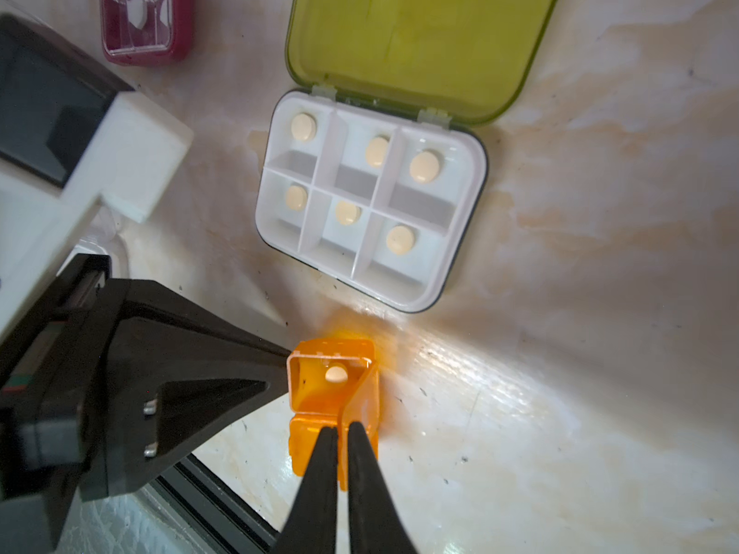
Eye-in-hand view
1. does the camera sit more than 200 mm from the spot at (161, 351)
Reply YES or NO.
NO
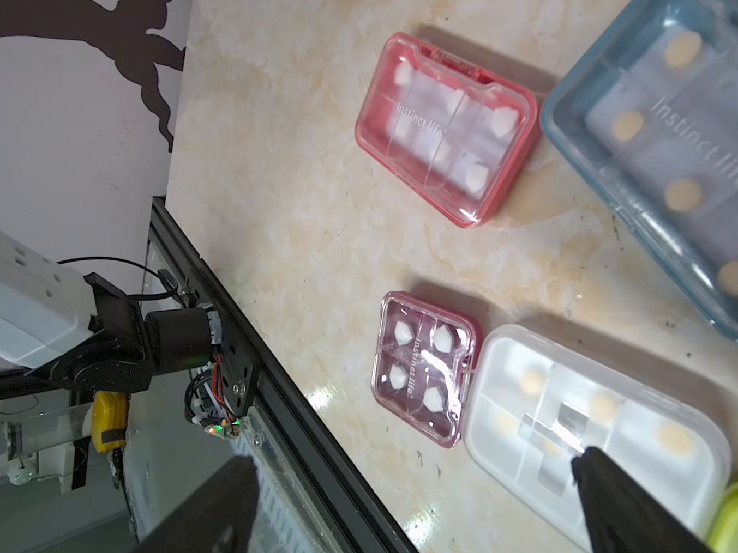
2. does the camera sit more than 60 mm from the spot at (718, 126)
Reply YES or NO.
YES
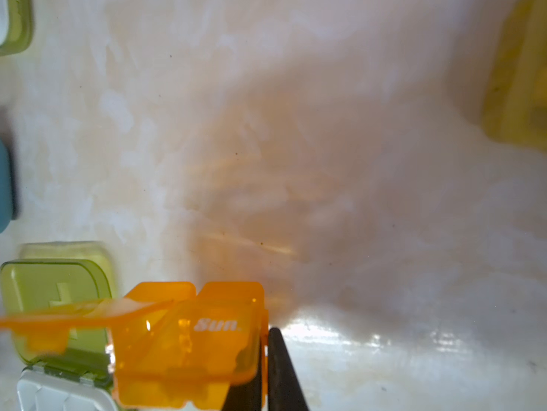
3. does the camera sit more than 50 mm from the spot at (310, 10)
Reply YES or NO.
YES
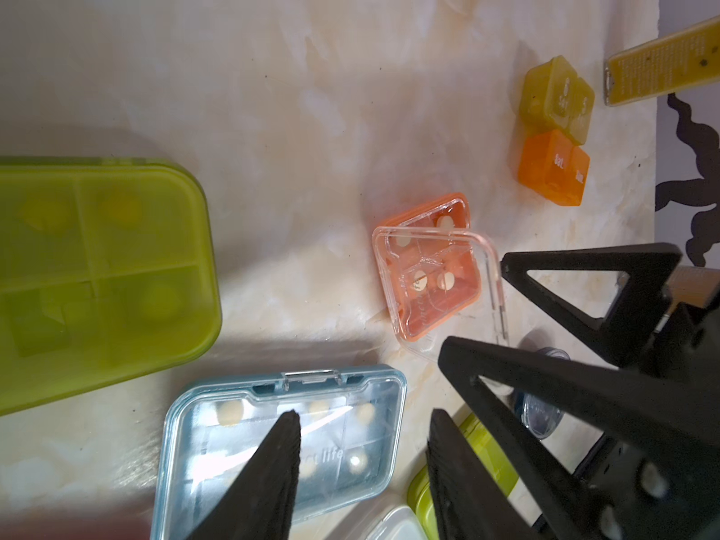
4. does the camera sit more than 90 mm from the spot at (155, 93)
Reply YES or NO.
YES
